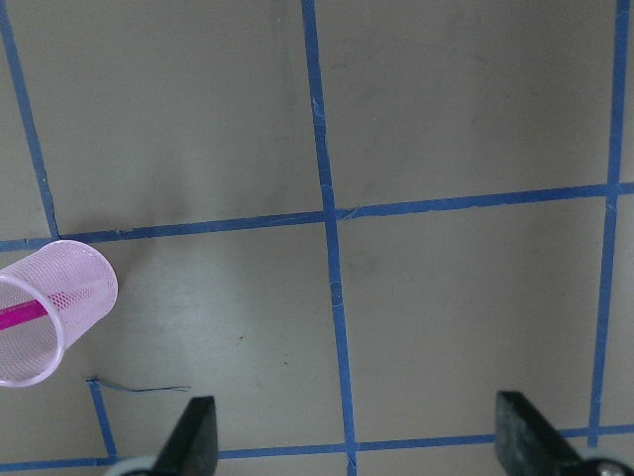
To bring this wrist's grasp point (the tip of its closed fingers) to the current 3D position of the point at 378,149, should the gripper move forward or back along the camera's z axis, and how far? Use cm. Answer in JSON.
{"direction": "forward", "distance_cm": 22.1}

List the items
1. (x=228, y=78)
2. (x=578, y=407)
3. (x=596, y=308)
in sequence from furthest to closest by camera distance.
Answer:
1. (x=578, y=407)
2. (x=596, y=308)
3. (x=228, y=78)

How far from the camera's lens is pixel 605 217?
390 millimetres

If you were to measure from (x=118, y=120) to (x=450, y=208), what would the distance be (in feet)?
0.94

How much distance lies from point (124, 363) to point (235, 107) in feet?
0.87

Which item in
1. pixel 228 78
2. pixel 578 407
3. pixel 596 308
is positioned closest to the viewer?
pixel 228 78

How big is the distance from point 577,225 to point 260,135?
0.916 ft

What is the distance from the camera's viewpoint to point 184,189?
0.40 m

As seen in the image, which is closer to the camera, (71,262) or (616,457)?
(71,262)

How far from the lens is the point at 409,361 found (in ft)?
1.42

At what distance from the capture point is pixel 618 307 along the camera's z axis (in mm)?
412

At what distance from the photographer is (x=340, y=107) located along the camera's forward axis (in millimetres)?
373

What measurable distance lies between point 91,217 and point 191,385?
184 millimetres

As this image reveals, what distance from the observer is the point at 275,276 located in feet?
1.36

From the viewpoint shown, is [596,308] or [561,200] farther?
[596,308]

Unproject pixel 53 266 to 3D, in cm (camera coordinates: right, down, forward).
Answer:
(-20.8, 2.2, 36.2)

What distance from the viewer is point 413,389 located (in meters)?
0.44

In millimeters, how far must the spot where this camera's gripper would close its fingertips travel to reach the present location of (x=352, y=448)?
340

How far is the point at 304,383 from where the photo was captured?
444 millimetres

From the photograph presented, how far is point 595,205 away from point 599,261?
51 mm

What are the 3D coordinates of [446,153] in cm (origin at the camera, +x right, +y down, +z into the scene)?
(10.5, -7.0, 38.0)

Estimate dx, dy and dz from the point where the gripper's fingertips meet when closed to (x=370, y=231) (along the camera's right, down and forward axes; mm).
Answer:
(33, -63, 241)

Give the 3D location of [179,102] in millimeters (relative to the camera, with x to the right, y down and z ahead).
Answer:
(-114, -111, 376)

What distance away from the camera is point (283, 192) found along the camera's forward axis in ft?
1.29

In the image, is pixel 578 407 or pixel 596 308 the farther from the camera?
pixel 578 407

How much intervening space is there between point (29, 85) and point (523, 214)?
42.6 centimetres

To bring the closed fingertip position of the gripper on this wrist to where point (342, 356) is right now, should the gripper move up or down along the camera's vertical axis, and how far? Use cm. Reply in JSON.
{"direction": "down", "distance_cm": 5.4}
